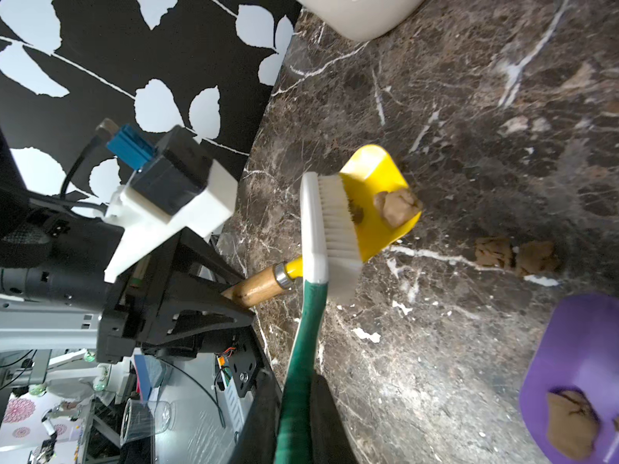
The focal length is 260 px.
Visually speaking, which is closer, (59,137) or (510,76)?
(510,76)

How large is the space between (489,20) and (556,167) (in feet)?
0.456

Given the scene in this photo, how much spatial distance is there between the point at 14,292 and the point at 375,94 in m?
0.359

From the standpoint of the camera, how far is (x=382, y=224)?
158 mm

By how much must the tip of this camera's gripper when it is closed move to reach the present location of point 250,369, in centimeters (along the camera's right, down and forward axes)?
(-8.2, 13.9, 28.3)

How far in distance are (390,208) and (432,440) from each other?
160 millimetres

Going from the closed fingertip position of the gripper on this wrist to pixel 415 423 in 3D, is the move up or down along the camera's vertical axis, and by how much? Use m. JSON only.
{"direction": "down", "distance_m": 0.083}

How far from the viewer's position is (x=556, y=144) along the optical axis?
179mm

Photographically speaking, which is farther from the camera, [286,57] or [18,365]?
[18,365]

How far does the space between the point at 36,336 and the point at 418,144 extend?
1.551ft

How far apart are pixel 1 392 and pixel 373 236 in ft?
3.293

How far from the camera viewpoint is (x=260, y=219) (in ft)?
1.572

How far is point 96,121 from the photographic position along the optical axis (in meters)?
0.484

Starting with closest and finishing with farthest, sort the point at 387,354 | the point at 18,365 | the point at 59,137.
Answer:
the point at 387,354 < the point at 59,137 < the point at 18,365

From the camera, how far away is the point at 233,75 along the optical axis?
22.76 inches

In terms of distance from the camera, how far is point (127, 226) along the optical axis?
141mm

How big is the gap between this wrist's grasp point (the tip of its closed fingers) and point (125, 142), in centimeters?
12.5

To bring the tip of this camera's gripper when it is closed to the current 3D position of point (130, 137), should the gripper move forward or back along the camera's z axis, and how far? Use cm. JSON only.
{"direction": "forward", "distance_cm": 2.5}

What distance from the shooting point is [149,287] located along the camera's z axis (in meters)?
0.154

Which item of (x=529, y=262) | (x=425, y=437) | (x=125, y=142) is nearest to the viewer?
(x=125, y=142)

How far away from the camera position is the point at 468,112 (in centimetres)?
22.8

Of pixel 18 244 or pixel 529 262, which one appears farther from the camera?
pixel 529 262

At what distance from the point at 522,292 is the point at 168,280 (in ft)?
0.743

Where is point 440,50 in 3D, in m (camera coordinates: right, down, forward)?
(0.123, -0.161, 0.262)

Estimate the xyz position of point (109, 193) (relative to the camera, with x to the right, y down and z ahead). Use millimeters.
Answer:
(-438, -78, 535)

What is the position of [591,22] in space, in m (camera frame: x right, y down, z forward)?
(0.176, -0.123, 0.181)

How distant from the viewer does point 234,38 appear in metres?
0.556
